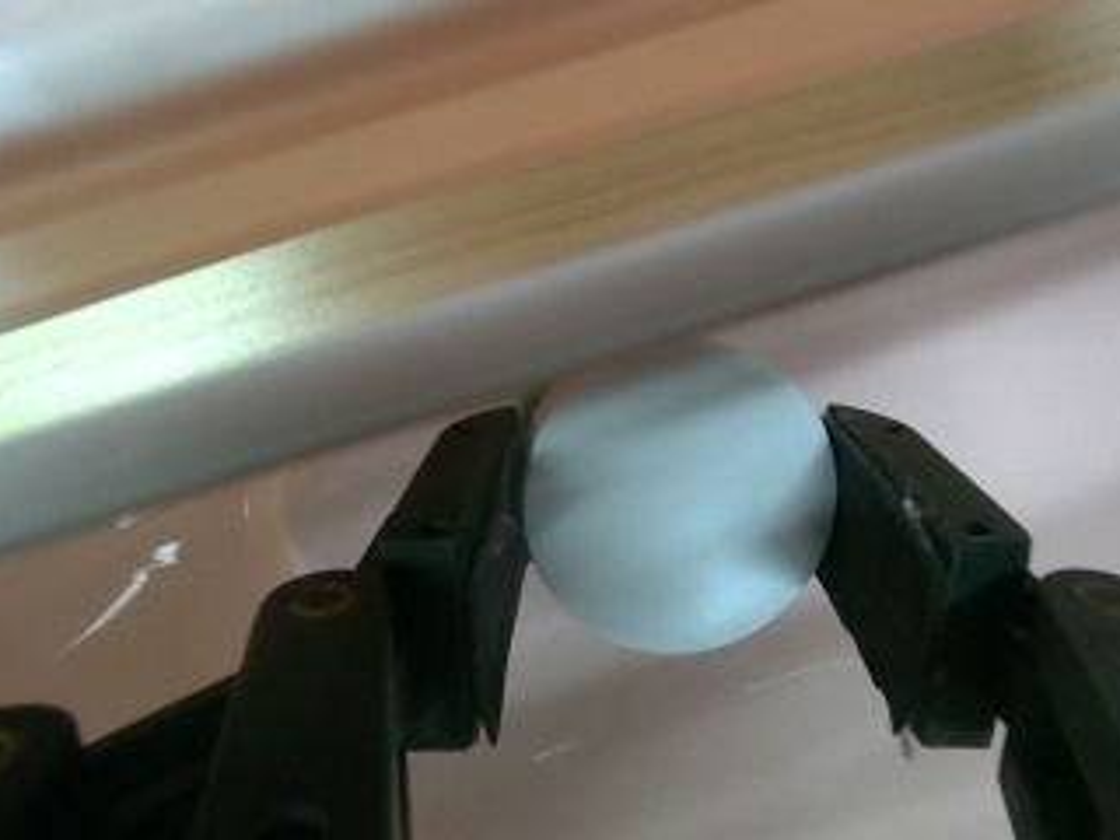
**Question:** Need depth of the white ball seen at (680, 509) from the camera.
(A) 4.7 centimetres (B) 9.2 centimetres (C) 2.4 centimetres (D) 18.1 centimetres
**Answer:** (B)

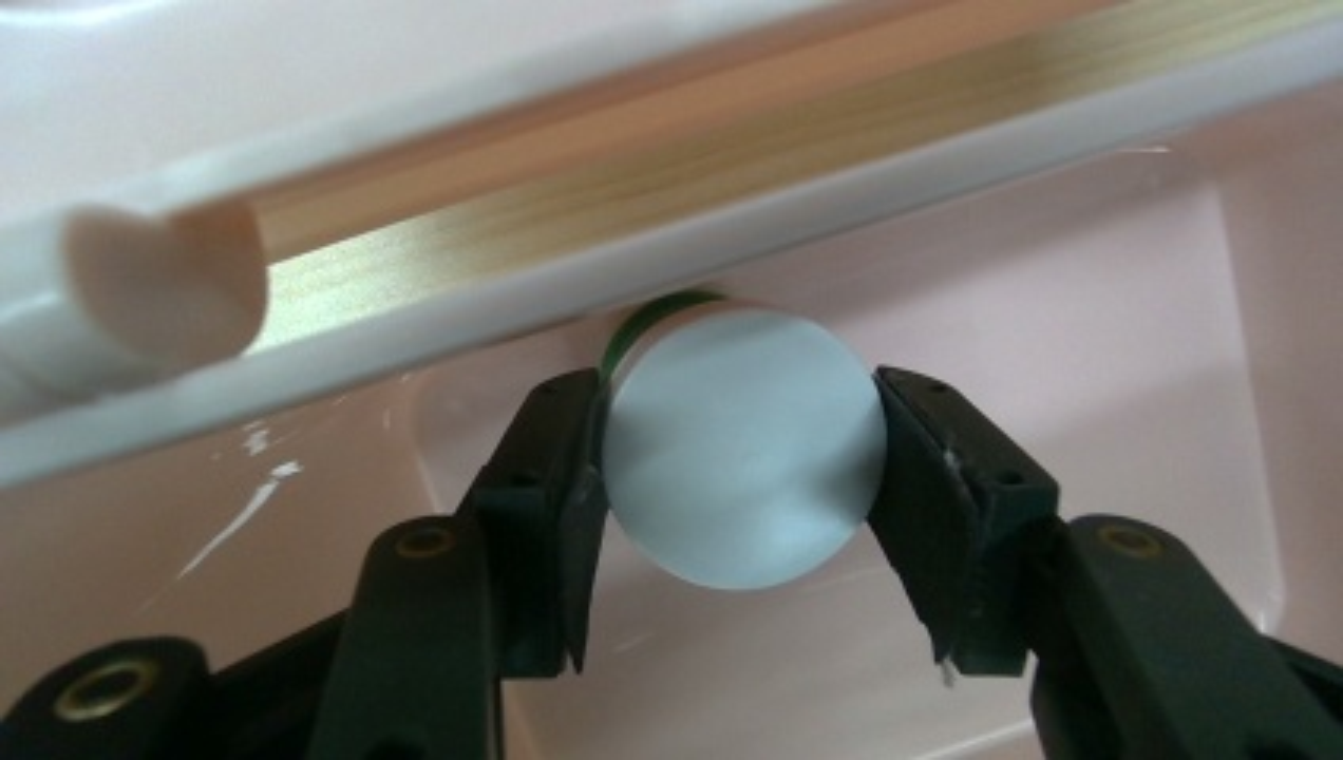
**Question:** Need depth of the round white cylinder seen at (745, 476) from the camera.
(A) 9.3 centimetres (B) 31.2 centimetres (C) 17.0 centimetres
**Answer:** (A)

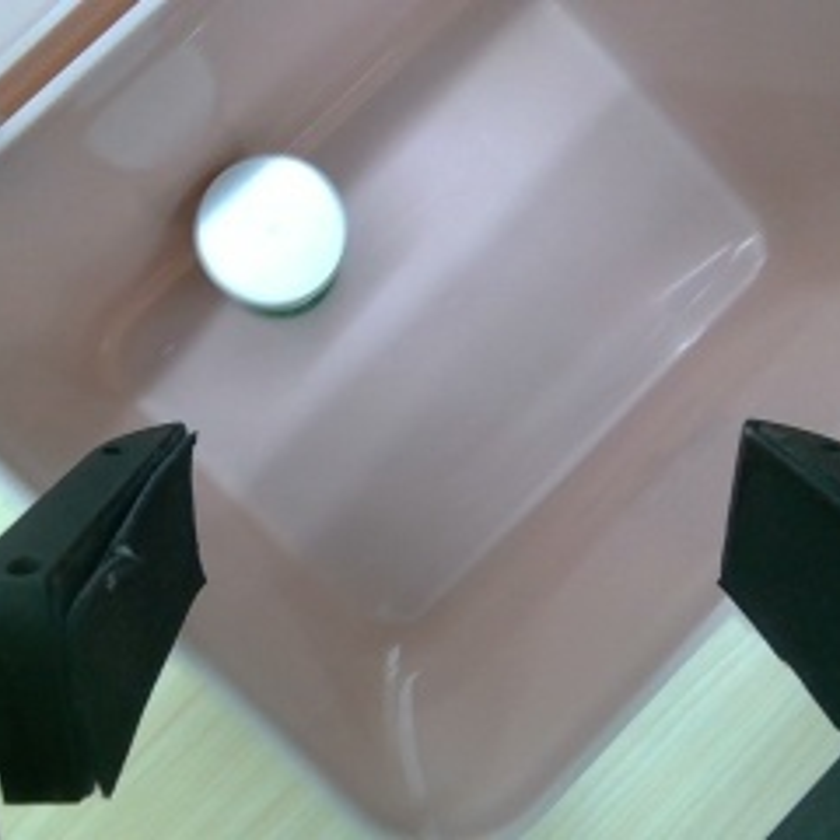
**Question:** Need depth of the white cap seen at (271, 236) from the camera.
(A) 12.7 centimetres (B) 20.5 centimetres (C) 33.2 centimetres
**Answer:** (B)

